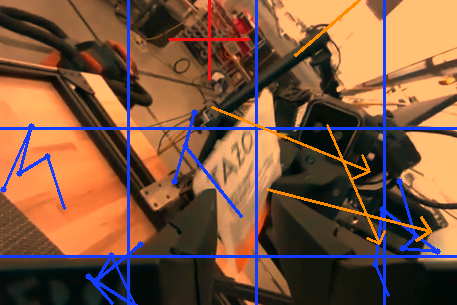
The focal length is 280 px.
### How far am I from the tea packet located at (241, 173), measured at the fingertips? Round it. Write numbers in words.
Three centimetres

